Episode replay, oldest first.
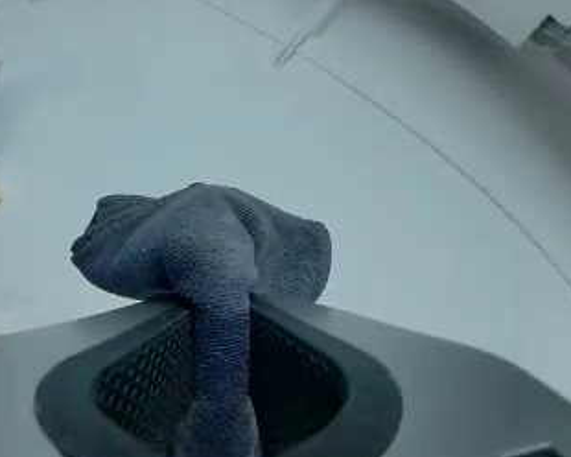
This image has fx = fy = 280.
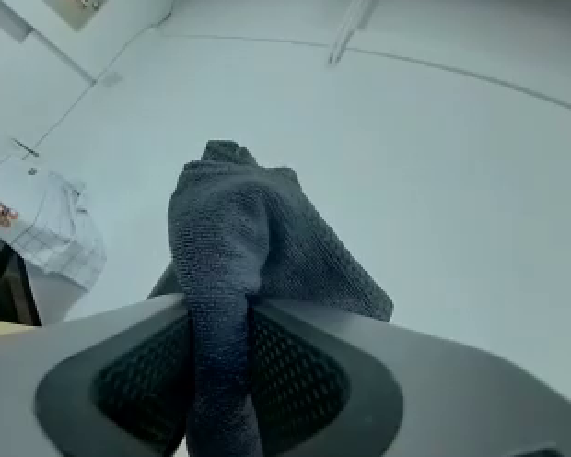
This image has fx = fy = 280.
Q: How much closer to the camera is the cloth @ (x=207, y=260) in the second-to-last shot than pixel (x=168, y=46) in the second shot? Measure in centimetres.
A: 153.7 cm
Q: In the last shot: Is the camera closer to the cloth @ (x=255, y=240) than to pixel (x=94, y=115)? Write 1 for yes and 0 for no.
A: 1
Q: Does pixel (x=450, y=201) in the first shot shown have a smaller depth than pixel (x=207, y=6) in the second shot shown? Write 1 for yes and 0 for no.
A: 1
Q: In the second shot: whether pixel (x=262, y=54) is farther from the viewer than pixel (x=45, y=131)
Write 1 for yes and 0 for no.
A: 0
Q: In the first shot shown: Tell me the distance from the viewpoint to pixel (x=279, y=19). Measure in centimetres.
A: 113.1 cm
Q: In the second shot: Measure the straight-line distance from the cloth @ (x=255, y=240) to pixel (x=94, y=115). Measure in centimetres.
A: 230.0 cm
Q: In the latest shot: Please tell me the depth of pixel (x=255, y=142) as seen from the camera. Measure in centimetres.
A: 113.3 cm
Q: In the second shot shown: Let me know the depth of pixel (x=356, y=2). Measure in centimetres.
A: 111.5 cm
